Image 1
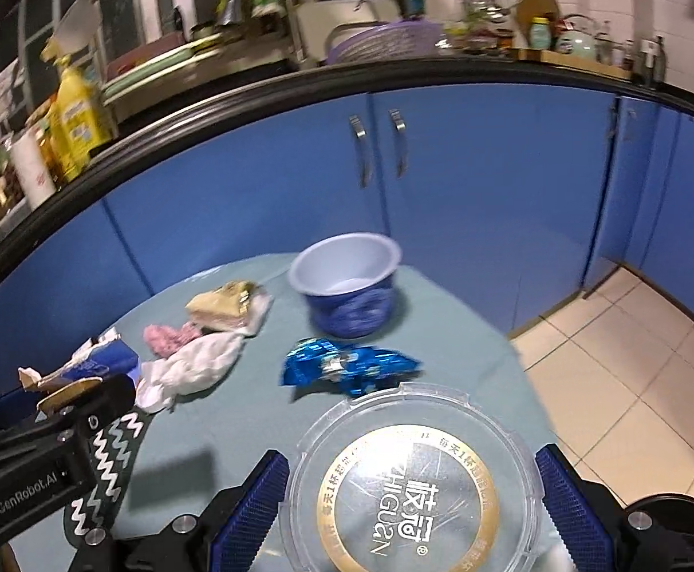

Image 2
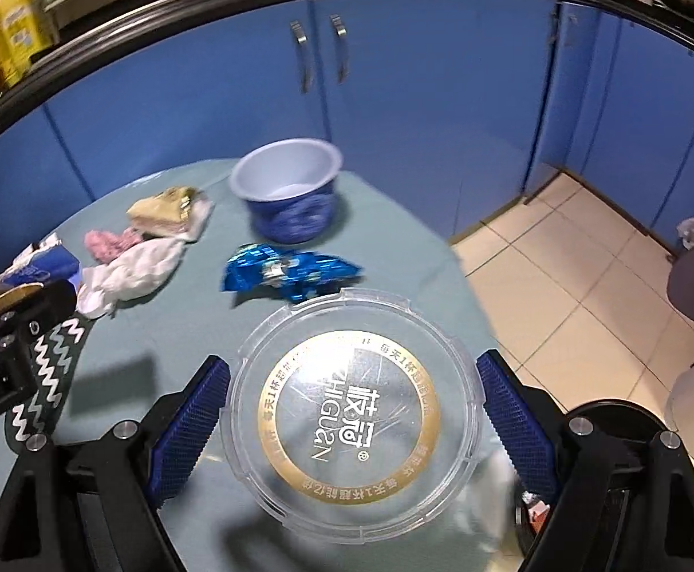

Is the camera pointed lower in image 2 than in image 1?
yes
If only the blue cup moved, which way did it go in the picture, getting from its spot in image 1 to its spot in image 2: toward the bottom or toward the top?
toward the top
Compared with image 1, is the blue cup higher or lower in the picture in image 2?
higher
